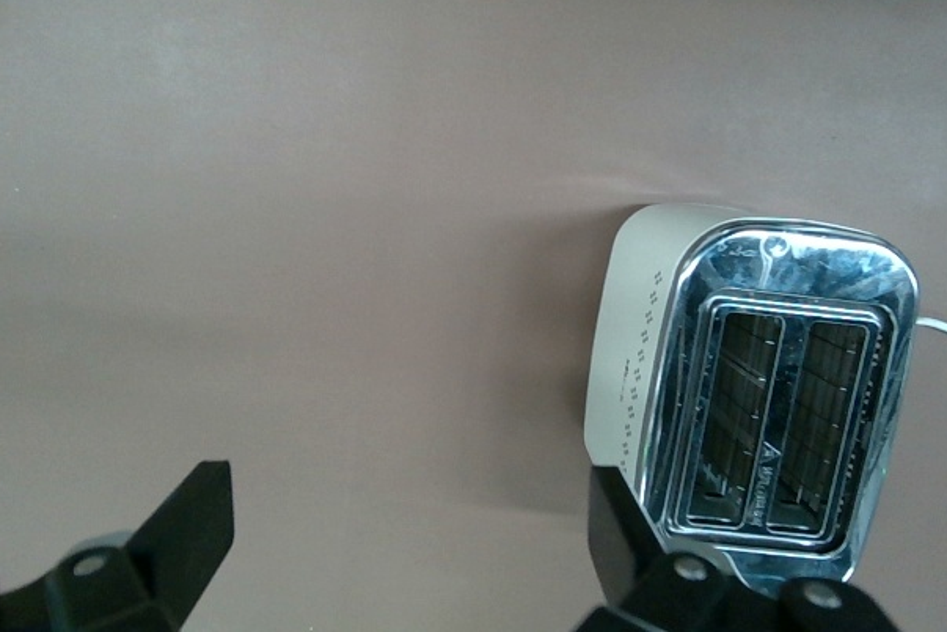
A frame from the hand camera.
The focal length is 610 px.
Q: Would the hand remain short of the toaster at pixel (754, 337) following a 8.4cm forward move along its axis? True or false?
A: true
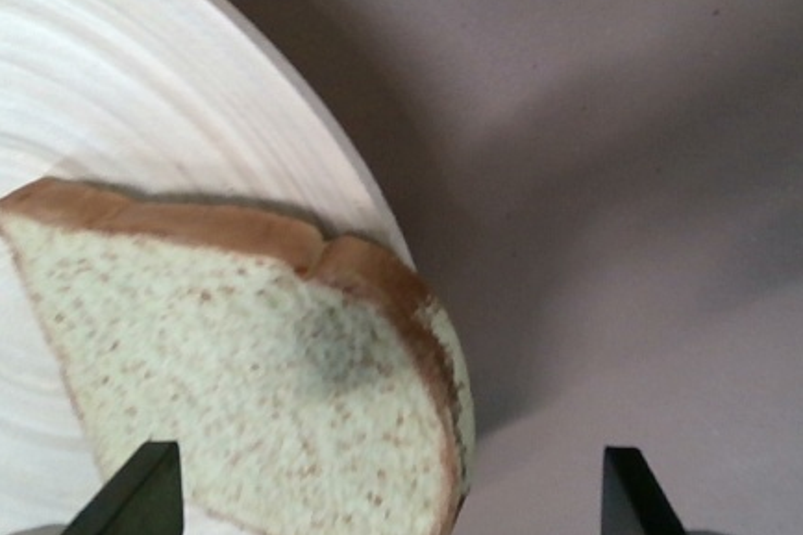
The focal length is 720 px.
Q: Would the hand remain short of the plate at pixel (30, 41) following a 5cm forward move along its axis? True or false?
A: false
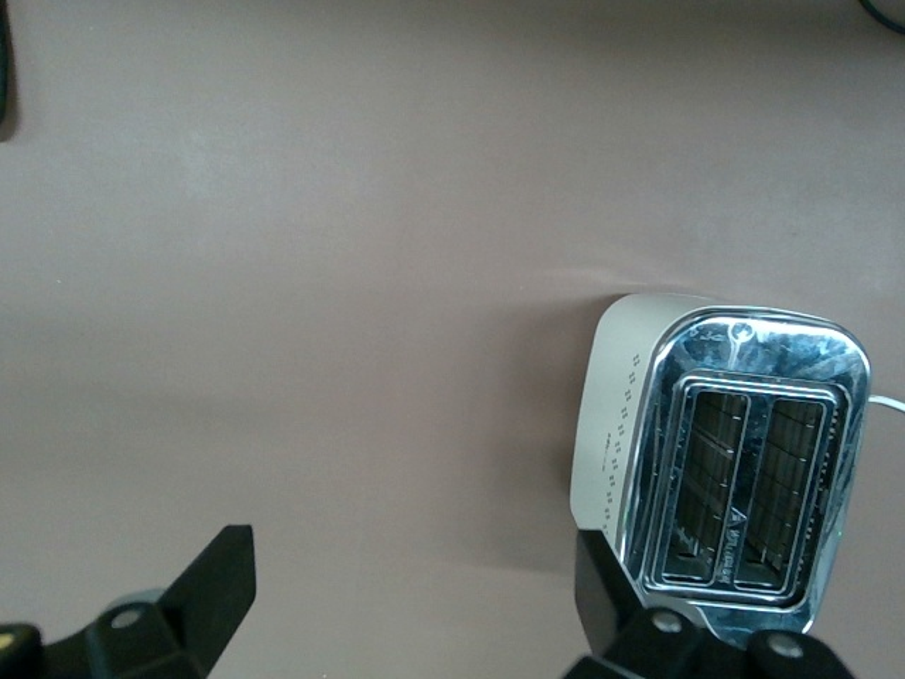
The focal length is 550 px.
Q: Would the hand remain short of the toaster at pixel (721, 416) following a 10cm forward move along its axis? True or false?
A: true
